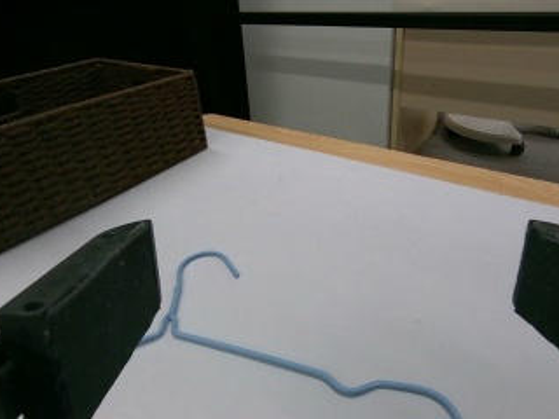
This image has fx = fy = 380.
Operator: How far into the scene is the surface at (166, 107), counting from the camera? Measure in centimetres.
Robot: 52.8 cm
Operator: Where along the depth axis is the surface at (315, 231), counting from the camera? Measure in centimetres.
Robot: 39.7 cm
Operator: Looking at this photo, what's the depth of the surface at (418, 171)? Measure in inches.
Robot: 19.9 in
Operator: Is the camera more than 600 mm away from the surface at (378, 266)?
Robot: no
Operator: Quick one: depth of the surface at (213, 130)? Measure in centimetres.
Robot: 67.4 cm
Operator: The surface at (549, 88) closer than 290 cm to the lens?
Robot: yes
